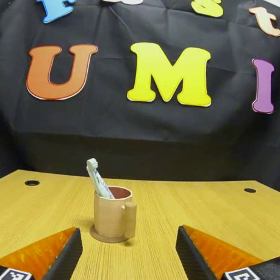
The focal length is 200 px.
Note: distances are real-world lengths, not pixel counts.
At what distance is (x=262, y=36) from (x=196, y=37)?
40.9 cm

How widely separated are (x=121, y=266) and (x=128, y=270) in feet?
0.048

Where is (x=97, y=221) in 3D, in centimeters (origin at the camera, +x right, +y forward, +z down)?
(-8.1, 33.5, 17.5)

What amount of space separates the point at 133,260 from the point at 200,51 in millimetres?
887

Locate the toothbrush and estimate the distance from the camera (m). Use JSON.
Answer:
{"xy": [93, 171], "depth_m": 0.338}

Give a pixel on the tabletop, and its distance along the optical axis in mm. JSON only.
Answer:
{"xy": [208, 210], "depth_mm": 474}

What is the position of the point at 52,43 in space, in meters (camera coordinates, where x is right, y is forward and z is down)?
(-0.365, 0.680, -0.480)

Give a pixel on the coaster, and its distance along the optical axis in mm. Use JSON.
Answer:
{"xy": [109, 239], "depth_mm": 317}

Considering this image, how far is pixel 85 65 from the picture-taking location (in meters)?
0.709

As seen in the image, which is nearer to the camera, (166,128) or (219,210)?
(219,210)

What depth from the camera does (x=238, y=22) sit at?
766mm

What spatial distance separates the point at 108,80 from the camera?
72.8 centimetres

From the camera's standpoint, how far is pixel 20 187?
19.88 inches

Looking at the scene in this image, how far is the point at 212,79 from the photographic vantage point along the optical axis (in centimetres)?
76.8

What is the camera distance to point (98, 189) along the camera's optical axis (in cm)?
34.5

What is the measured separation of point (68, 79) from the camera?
0.698m

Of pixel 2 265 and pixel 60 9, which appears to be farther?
pixel 60 9

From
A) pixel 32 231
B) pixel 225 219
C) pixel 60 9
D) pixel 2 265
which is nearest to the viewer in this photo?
pixel 2 265

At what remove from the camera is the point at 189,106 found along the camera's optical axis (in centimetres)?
76.6

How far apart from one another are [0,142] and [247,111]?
3.476 ft
